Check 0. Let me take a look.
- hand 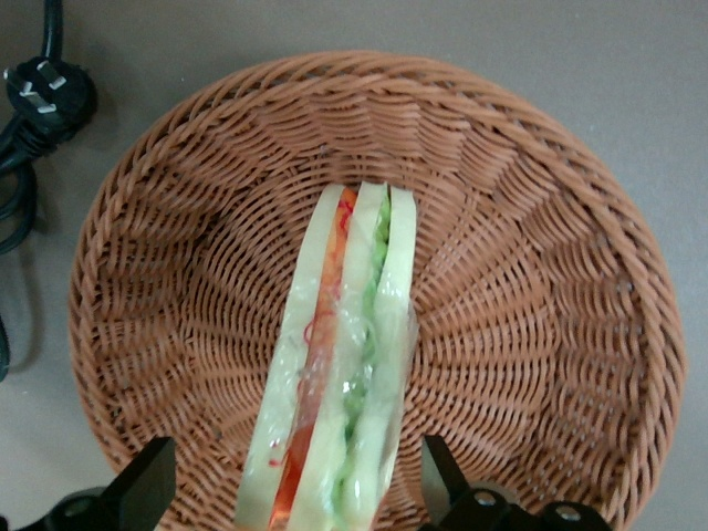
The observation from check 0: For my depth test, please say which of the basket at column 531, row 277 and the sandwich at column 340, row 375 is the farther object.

The basket

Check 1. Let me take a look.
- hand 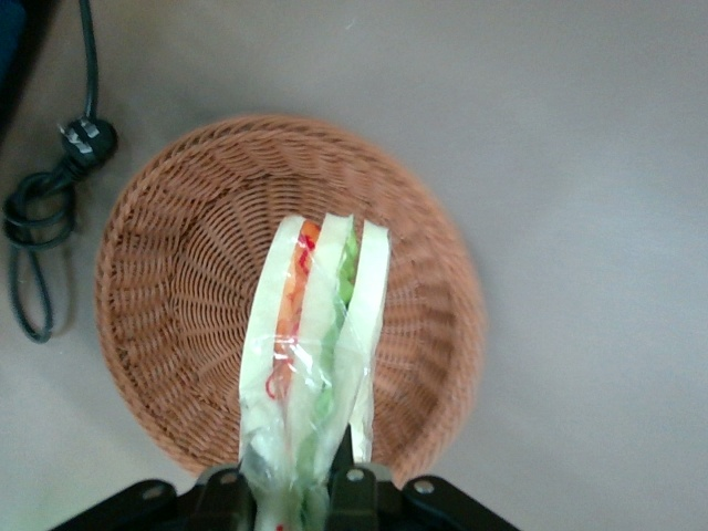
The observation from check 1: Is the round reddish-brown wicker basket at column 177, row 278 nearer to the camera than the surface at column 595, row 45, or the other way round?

The surface at column 595, row 45

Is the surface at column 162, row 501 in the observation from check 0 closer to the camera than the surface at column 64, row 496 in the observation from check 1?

Yes

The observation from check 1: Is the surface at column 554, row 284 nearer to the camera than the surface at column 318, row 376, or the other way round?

The surface at column 318, row 376

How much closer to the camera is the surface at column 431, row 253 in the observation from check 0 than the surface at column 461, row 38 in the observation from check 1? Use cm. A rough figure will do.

7 centimetres

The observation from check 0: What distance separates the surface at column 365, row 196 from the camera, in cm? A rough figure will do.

20 centimetres

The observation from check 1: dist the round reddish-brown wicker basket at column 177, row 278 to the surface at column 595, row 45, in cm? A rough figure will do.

35 centimetres

